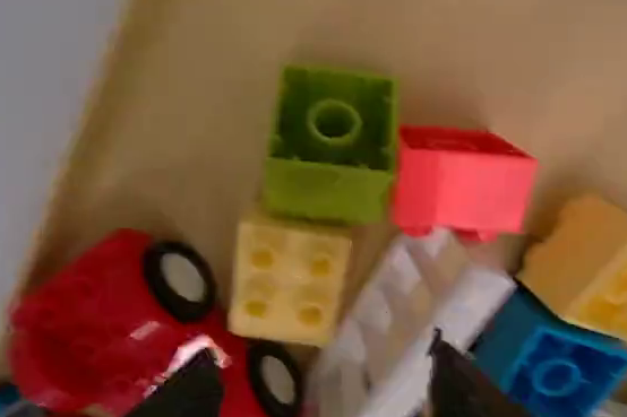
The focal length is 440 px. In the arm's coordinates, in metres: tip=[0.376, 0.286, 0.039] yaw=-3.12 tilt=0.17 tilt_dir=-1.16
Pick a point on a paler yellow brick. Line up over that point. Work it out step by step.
Paler yellow brick: at (291, 278)
Going straight down, the gripper lands at: (333, 290)
Error right in the image: about -0.012 m
Error up in the image: about 0.003 m
Image right, in the arm's axes = (cos(yaw), sin(yaw)) = (cos(-3.12), sin(-3.12)) = (-1.000, -0.022)
Image up, in the arm's axes = (-sin(yaw), cos(yaw)) = (0.022, -1.000)
Move = error right * image right + error up * image up = -0.012 * (-1.000, -0.022) + 0.003 * (0.022, -1.000) = (0.012, -0.003) m
Goal = tip + move = (0.376, 0.286) + (0.012, -0.003) = (0.388, 0.283) m
Length of the move = sqrt(0.012^2 + (-0.003)^2) = 0.012 m
Lined up before moving (within 0.02 m)? 0.012 < 0.02, so yes
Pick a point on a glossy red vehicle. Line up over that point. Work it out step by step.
Glossy red vehicle: at (200, 340)
Going straight down, the gripper lands at: (333, 290)
Error right in the image: about -0.040 m
Error up in the image: about -0.017 m
Image right, in the arm's axes = (cos(yaw), sin(yaw)) = (cos(-3.12), sin(-3.12)) = (-1.000, -0.022)
Image up, in the arm's axes = (-sin(yaw), cos(yaw)) = (0.022, -1.000)
Move = error right * image right + error up * image up = -0.040 * (-1.000, -0.022) + (-0.017) * (0.022, -1.000) = (0.040, 0.018) m
Goal = tip + move = (0.376, 0.286) + (0.040, 0.018) = (0.416, 0.304) m
Length of the move = sqrt(0.040^2 + 0.018^2) = 0.044 m
Lined up before moving (within 0.02 m)? 0.044 >= 0.02, so no
